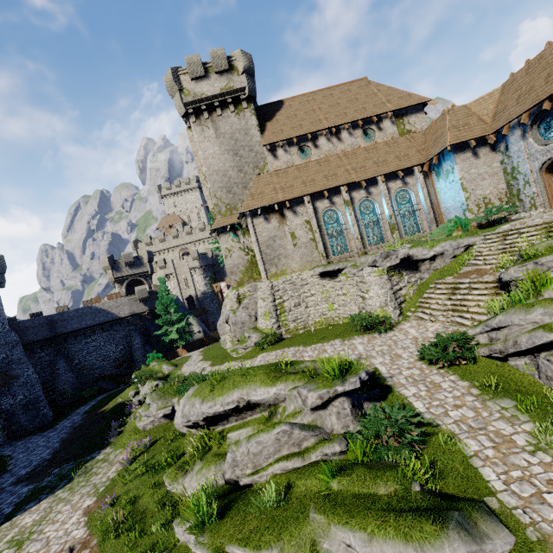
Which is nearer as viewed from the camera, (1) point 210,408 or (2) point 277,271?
(1) point 210,408

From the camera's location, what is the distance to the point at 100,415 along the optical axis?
24188 mm

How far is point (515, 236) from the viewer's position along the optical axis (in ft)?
48.2

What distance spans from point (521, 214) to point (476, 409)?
16723mm

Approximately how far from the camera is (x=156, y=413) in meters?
15.9

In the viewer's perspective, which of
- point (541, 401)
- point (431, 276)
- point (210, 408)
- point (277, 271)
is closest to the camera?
point (541, 401)

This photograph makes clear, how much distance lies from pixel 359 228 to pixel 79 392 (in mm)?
36550

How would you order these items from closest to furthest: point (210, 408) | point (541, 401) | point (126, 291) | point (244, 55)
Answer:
point (541, 401), point (210, 408), point (244, 55), point (126, 291)

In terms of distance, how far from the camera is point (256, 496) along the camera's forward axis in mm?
6848

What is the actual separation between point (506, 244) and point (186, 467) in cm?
1891

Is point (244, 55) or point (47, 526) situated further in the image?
point (244, 55)

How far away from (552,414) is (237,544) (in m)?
8.23

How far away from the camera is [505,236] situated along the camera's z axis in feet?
51.2

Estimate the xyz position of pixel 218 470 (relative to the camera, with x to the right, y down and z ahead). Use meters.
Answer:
(-2.05, 6.83, 9.73)

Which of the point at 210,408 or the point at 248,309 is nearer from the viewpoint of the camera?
the point at 210,408

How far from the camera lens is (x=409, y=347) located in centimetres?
1259

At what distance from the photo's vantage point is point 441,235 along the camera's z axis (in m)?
20.8

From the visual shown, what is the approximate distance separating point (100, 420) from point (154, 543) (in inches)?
714

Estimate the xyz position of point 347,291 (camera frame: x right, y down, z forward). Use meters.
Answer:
(5.00, 1.06, 19.39)

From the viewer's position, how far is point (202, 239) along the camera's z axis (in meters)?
60.5

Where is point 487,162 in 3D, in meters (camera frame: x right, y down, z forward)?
(14.60, -7.91, 19.11)

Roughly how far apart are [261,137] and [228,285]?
1564 inches

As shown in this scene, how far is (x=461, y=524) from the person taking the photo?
456cm
